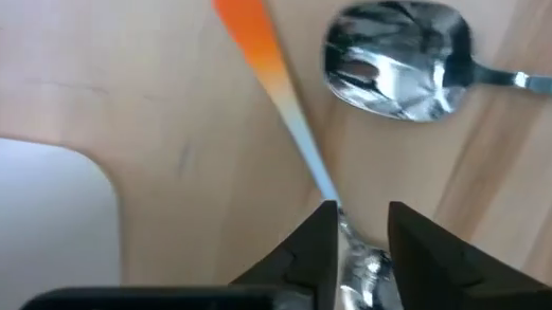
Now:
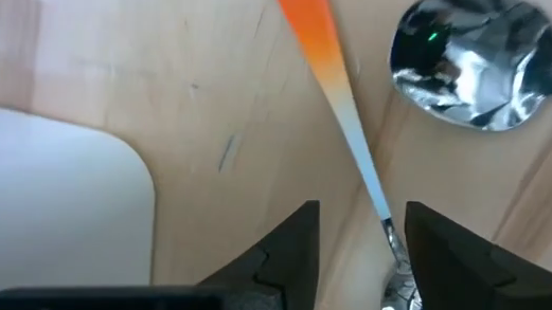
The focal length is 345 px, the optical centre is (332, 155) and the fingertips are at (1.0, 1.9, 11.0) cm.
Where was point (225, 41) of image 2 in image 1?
[172, 53]
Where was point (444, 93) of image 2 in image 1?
[372, 92]
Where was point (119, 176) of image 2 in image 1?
[78, 186]
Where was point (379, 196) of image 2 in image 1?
[329, 188]
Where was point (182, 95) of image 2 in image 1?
[136, 107]
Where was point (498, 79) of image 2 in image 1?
[418, 76]
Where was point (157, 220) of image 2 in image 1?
[121, 225]
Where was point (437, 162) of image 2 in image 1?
[377, 153]
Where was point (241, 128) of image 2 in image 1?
[195, 134]
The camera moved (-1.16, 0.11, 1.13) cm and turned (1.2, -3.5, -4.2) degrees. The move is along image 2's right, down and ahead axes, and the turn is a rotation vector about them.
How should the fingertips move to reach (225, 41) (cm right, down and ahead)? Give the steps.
Match in image 1: (172, 53)
Lens distortion: small
Without the rotation = (172, 53) rotated by (-1.2, 3.5, 4.2) degrees = (205, 53)
Parallax in x = 205 - 225 = -20 px
Pixels from centre = 205 - 332 = -127 px
Depth = (focal length × move right - pixels from centre × move ahead) / parallax = (345 × (-1.16) - (-127) × 1.13) / (-20) = (-400.2 - (-143.51)) / (-20) = -256.69 / (-20) = 12.8 cm
Right of the camera = (x - centre x) × depth / focal length = (225 - 332) × 12.8 / 345 = -4.0 cm
Down from the camera = (y - centre y) × depth / focal length = (41 - 155) × 12.8 / 345 = -4.2 cm
From the fingertips = (right, down, depth) - fingertips = (-4.0, -4.2, 12.8) - (1.0, 1.9, 11.0) = (-5.0, -6.1, 1.8) cm
Between the fingers? no
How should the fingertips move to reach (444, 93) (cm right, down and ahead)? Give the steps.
Match in image 1: (372, 92)
Lens distortion: small
Without the rotation = (372, 92) rotated by (-1.2, 3.5, 4.2) degrees = (398, 103)
Parallax in x = 398 - 444 = -46 px
Pixels from centre = 398 - 332 = 66 px
Depth = (focal length × move right - pixels from centre × move ahead) / parallax = (345 × (-1.16) - 66 × 1.13) / (-46) = (-400.2 - 74.58) / (-46) = -474.78 / (-46) = 10.3 cm
Right of the camera = (x - centre x) × depth / focal length = (444 - 332) × 10.3 / 345 = 3.3 cm
Down from the camera = (y - centre y) × depth / focal length = (93 - 155) × 10.3 / 345 = -1.9 cm
From the fingertips = (right, down, depth) - fingertips = (3.3, -1.9, 10.3) - (1.0, 1.9, 11.0) = (2.3, -3.8, -0.7) cm
Between the fingers? no
